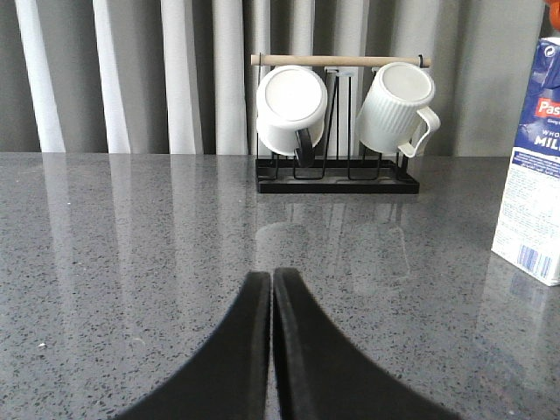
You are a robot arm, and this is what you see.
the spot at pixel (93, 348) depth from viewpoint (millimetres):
285
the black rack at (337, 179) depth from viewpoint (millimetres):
638
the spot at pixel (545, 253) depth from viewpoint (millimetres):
376
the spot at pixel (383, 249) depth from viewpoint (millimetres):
429
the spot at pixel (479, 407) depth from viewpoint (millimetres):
247
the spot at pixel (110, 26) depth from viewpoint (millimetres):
670
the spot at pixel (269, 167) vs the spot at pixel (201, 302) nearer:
spot at pixel (201, 302)
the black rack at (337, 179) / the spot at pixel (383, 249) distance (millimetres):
222
